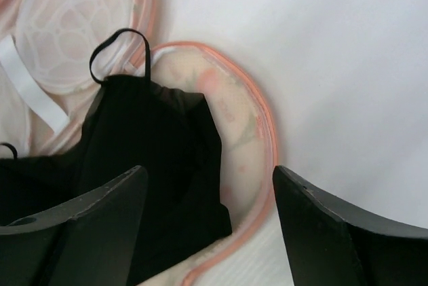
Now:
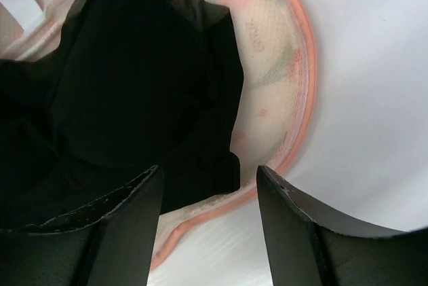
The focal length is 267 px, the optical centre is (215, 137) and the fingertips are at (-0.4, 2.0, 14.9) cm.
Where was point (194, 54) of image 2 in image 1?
[181, 132]
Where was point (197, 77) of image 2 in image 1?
[185, 149]
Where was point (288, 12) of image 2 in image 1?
[246, 91]
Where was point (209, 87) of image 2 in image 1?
[196, 154]
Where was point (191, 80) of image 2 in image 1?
[181, 151]
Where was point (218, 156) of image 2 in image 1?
[210, 208]
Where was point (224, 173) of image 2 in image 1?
[216, 221]
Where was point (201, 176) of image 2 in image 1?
[199, 227]
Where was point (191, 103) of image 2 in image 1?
[184, 169]
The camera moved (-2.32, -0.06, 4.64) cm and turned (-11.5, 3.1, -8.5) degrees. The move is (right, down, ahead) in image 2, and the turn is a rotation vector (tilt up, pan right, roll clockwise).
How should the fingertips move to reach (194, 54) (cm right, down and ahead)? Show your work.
In image 1: (181, 132)
Lens distortion: small
Without the rotation = (181, 132) rotated by (11.5, -3.1, 8.5) degrees = (170, 71)
Shift in x = 170 - 194 = -24 px
Pixels from centre = 170 - 215 = -45 px
Depth = (focal length · move right - pixels from centre · move ahead) / shift = (267 · (-2.32) - (-45) · 4.64) / (-24) = (-619.44 - (-208.8)) / (-24) = -410.64 / (-24) = 17.1 cm
Right of the camera = (x - centre x) · depth / focal length = (194 - 215) · 17.1 / 267 = -1.3 cm
Down from the camera = (y - centre y) · depth / focal length = (54 - 137) · 17.1 / 267 = -5.3 cm
From the fingertips = (right, down, depth) - fingertips = (-1.3, -5.3, 17.1) - (-0.4, 2.0, 14.9) = (-0.9, -7.3, 2.2) cm
If I closed now, would that point be between the fingertips? no
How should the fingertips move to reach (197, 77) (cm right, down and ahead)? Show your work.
In image 1: (185, 149)
Lens distortion: small
Without the rotation = (185, 149) rotated by (11.5, -3.1, 8.5) degrees = (172, 89)
Shift in x = 172 - 197 = -25 px
Pixels from centre = 172 - 215 = -43 px
Depth = (focal length · move right - pixels from centre · move ahead) / shift = (267 · (-2.32) - (-43) · 4.64) / (-25) = (-619.44 - (-199.52)) / (-25) = -419.92 / (-25) = 16.8 cm
Right of the camera = (x - centre x) · depth / focal length = (197 - 215) · 16.8 / 267 = -1.1 cm
Down from the camera = (y - centre y) · depth / focal length = (77 - 137) · 16.8 / 267 = -3.8 cm
From the fingertips = (right, down, depth) - fingertips = (-1.1, -3.8, 16.8) - (-0.4, 2.0, 14.9) = (-0.7, -5.8, 1.9) cm
If I closed now, would that point be between the fingertips? no
